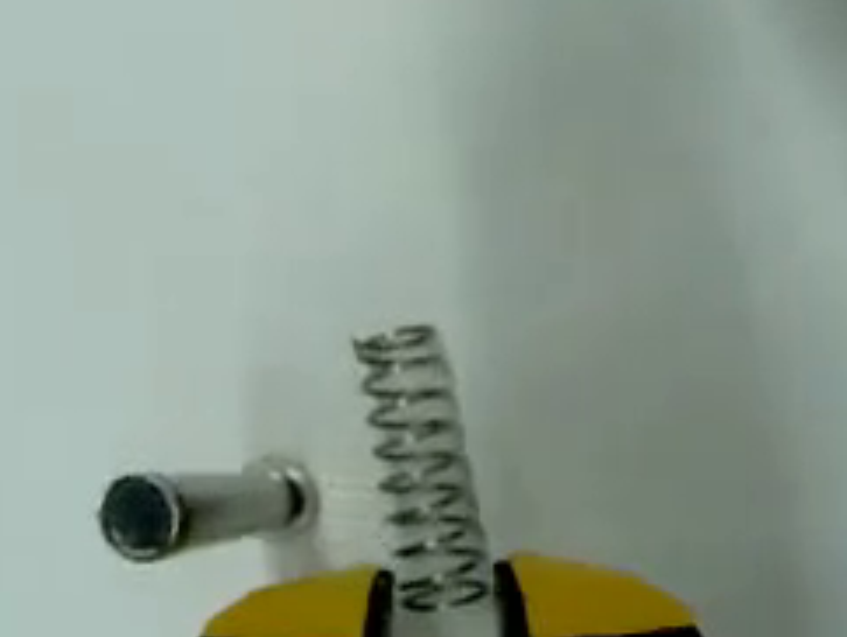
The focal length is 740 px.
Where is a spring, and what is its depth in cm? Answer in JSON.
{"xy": [435, 540], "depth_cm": 12.7}
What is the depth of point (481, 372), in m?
0.138
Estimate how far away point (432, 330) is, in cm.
14.1
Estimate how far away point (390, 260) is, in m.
0.147
